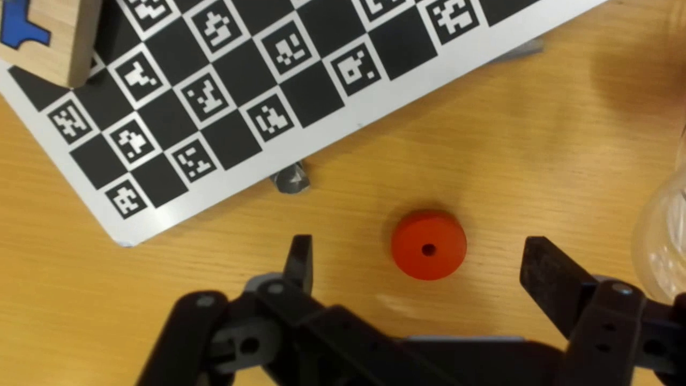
the orange round block - width - 3.6 cm
depth at the orange round block - 19.1 cm
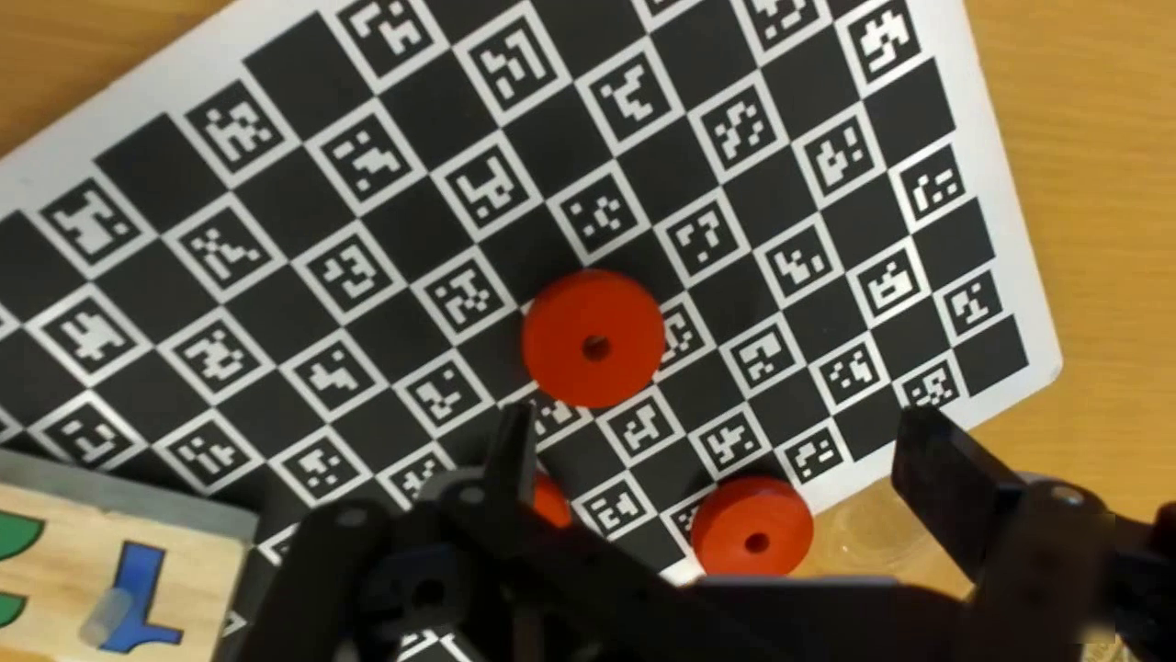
the orange-red disc at pixel (x=593, y=334) - width - 3.6 cm
depth at the orange-red disc at pixel (x=593, y=334) - 17.0 cm
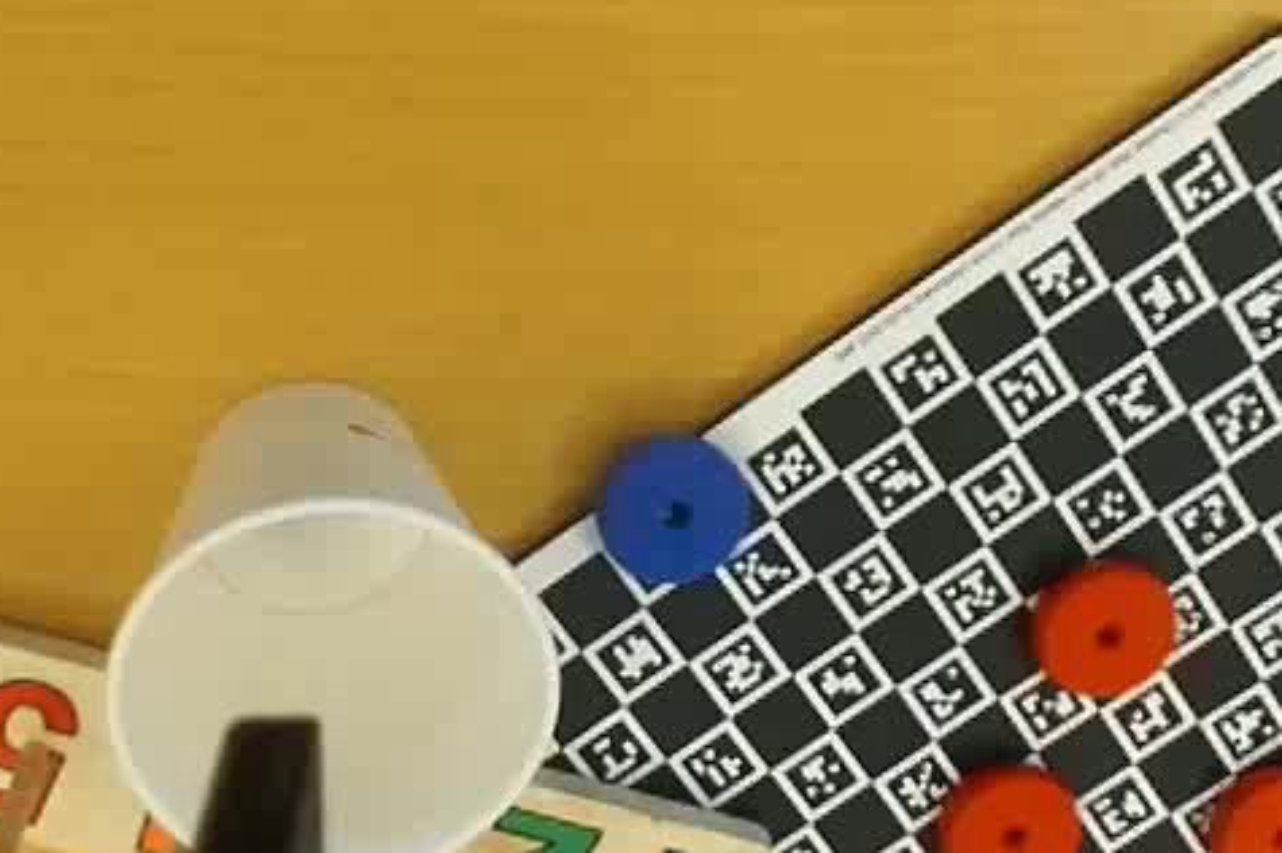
the round blue block - width - 3.7 cm
depth at the checkered board - 49.7 cm
